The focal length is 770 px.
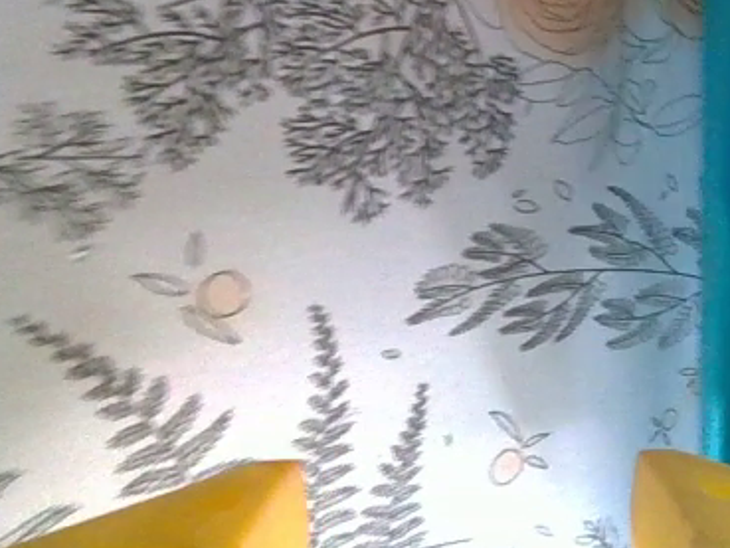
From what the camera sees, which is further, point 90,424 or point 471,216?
point 471,216

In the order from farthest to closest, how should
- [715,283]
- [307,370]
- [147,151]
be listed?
[715,283]
[307,370]
[147,151]

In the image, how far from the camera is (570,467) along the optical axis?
171 mm

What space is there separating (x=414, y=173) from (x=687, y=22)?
8.0 cm

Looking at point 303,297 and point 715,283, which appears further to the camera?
point 715,283

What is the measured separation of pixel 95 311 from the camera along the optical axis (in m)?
0.114

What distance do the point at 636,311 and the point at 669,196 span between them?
2.8 cm

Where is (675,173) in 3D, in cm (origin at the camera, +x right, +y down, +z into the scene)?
(7.2, -2.3, 17.1)

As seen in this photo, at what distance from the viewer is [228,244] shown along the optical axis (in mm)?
121

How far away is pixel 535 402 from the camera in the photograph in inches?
6.37

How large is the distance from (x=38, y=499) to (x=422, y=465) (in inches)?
2.60

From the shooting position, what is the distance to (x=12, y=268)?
10.7 centimetres

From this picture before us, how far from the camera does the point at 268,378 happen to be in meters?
0.130

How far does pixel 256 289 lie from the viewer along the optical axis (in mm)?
125

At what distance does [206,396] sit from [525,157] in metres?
0.073

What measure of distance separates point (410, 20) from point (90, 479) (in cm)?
8.7

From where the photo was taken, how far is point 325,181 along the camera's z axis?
0.127 metres

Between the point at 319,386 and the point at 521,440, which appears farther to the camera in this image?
the point at 521,440

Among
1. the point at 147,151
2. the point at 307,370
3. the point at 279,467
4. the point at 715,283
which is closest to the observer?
the point at 279,467

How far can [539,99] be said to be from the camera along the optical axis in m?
0.146

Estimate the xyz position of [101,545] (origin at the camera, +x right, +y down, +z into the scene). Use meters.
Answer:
(-0.024, 0.025, 0.077)

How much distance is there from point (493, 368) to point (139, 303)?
71mm

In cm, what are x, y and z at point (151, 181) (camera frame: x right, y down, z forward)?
(-3.0, -1.4, 11.4)
